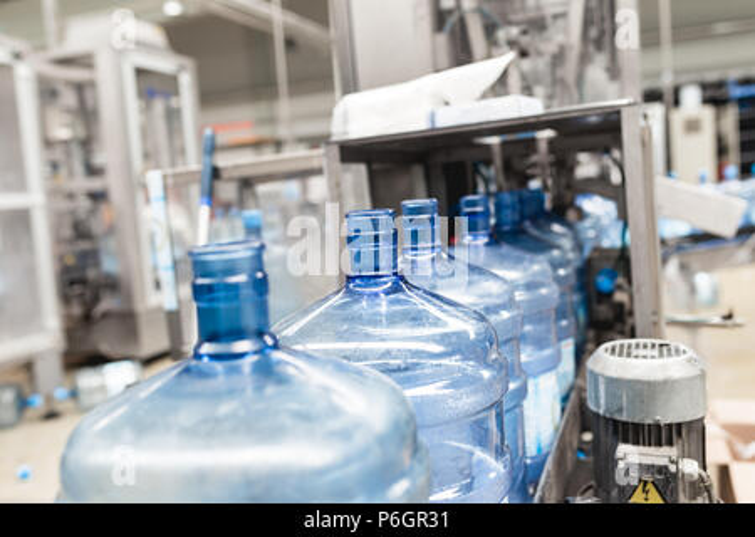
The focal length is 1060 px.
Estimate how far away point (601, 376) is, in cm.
123.5
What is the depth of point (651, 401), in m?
1.195
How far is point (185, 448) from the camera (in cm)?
80.6
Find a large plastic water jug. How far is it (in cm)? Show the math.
Location: (249, 417)
Opposite edges: (84, 417), (413, 420)
Size in pixels = sqrt((413 - 84)^2 + (420 - 417)^2) = 329 px
True size: about 25.6 cm
Depth = focal length * true size / size in pixels = 1060 * 25.6 / 329 = 82.5 cm
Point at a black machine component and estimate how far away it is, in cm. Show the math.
Location: (648, 423)
Opposite edges: (636, 339), (658, 502)
Size in pixels = sqrt((658 - 636)^2 + (502 - 339)^2) = 164 px
True size: about 18.5 cm
Depth = focal length * true size / size in pixels = 1060 * 18.5 / 164 = 119.6 cm
